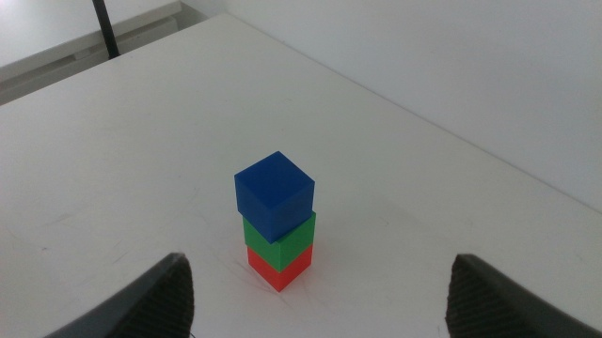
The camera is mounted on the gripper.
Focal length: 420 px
what sideways move puts the gripper in line with the green cube @ column 278, row 253?
Left by 1.1 inches.
If I wanted my jaws lined up with the blue cube @ column 275, row 187, how far would I slide sideways?
Left by 1.2 inches.
How much further along its pointing direction must the tool tip go to reach the level of the blue cube @ column 275, row 187?
9.5 inches.
